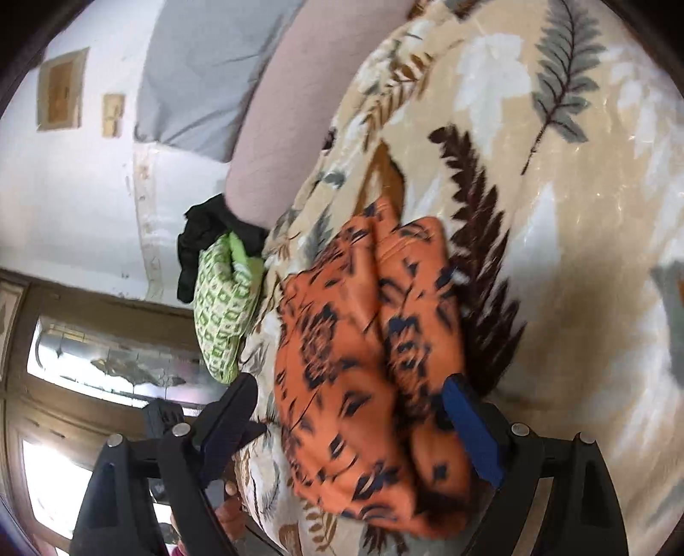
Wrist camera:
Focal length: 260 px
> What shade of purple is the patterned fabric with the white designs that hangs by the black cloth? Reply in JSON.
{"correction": "The fabric with white designs by the black cloth is not purple", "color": "green"}
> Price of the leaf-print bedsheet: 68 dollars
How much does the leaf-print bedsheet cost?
68 dollars
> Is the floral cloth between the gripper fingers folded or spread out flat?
The floral cloth is folded.
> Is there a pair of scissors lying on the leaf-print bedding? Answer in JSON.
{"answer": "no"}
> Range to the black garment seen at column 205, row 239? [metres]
about 0.670 metres
